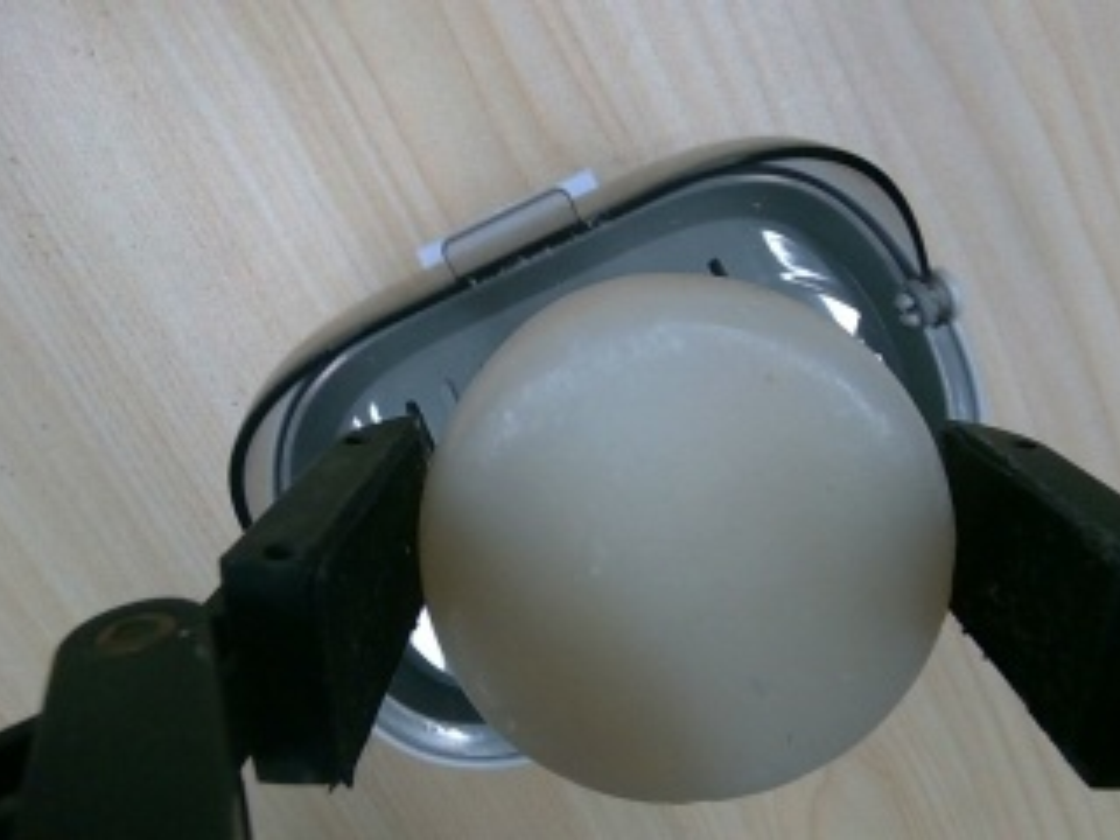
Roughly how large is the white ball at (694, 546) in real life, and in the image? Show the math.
Real size ≈ 5.6 cm
Edge pixels: (453, 426), (922, 660)
Apparent size = √((922 − 453)² + (660 − 426)²) = 524 px
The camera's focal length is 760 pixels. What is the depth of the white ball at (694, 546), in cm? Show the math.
Depth = focal length × real size / apparent size = 760 × 5.6 / 524 = 8.1 cm
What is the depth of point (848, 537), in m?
0.077
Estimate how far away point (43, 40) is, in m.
0.156
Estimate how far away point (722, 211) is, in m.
0.140
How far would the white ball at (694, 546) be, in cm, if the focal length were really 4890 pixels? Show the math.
Depth = focal length × real size / apparent size = 4890 × 5.6 / 524 = 52.3 cm
